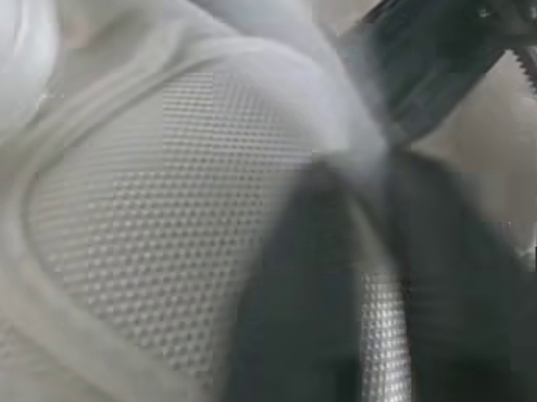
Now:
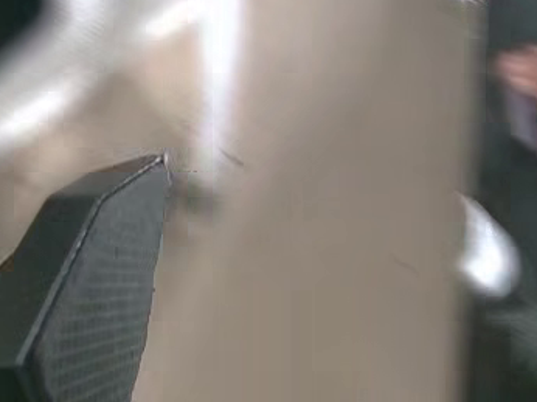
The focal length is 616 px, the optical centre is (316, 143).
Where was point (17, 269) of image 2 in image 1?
on the gripper
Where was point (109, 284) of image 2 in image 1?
on the gripper
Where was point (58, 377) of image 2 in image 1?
on the gripper
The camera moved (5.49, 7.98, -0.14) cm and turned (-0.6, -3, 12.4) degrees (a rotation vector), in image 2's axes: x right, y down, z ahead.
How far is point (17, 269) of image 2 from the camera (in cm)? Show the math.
In image 1: it moves with the camera, so can't triangulate
Depth by eye ~ 6.5 cm
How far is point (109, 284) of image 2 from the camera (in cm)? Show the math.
In image 1: it moves with the camera, so can't triangulate
Depth by eye ~ 7.3 cm
